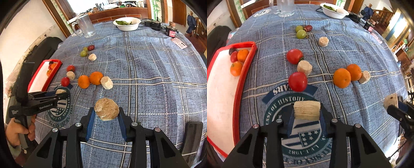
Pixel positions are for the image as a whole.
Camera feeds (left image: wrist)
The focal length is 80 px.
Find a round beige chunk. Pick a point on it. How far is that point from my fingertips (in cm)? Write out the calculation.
Where the fingertips would meet: at (106, 111), depth ≈ 12.9 cm
Round beige chunk: at (106, 109), depth ≈ 10.3 cm
Ahead = object depth − fingertip depth = 10.3 − 12.9 = -2.6 cm
Right of the fingertips ≈ 0.1 cm
Down from the fingertips ≈ -1.0 cm
Straight-line distance = √(ahead² + right² + down²) = √((-2.6)² + 0.1² + (-1.0)²) = 2.8 cm
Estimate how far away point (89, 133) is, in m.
0.074
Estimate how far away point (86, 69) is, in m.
0.259
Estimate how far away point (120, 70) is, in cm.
22.0
